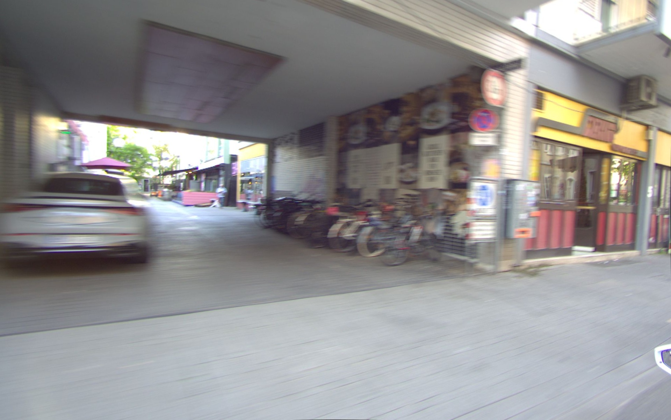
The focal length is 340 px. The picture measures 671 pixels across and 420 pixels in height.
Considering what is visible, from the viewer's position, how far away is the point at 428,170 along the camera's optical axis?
833cm

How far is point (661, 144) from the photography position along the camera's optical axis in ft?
34.8

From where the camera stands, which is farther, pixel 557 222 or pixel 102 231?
pixel 557 222

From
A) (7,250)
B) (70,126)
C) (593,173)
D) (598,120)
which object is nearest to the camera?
(7,250)

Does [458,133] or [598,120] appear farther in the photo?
[598,120]

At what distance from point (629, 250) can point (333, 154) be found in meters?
9.31

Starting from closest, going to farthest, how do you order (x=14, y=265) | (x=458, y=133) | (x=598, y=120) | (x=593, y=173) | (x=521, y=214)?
(x=14, y=265), (x=521, y=214), (x=458, y=133), (x=598, y=120), (x=593, y=173)

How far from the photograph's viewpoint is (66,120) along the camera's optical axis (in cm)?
1467

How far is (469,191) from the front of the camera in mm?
6012

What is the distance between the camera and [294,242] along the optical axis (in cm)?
897

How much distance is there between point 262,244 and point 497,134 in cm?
560

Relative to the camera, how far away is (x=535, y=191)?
295 inches

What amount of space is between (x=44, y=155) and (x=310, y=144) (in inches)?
338

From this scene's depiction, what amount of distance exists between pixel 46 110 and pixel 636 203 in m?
18.1

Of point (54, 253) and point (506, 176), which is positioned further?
point (506, 176)

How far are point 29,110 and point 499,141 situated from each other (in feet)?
38.4

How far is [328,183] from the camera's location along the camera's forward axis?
12172mm

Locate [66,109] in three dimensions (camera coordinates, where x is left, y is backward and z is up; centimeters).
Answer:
(1042, -1320, 378)

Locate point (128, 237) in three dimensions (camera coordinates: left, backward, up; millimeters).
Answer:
(2988, -4896, -337)

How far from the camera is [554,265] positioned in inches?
295

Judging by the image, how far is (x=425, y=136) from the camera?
27.7 feet

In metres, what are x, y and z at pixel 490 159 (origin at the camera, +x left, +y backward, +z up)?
(-2.88, -6.49, 0.97)

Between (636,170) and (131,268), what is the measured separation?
12892 mm
